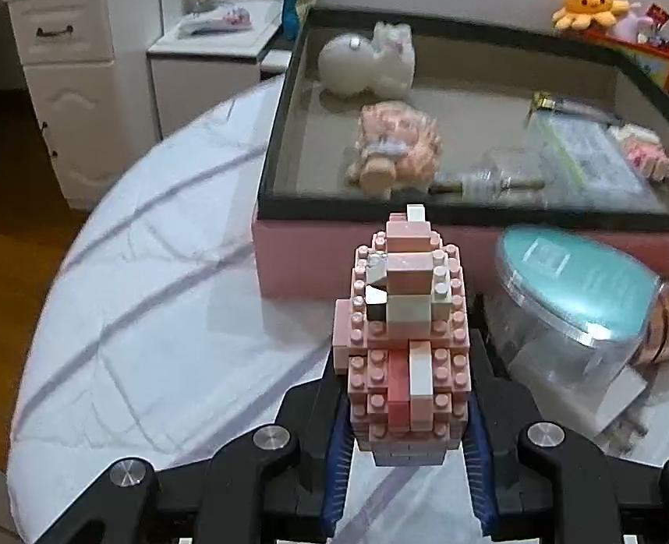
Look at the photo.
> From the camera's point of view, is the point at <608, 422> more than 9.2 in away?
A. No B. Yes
A. No
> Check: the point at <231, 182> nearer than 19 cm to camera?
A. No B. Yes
A. No
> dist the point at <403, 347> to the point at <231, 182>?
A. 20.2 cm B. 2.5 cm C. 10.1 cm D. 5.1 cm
A. 20.2 cm
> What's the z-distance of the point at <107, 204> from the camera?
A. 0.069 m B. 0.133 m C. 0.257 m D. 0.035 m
C. 0.257 m
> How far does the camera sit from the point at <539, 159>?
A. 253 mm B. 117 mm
A. 253 mm
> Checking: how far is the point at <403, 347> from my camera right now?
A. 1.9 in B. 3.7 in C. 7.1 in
B. 3.7 in
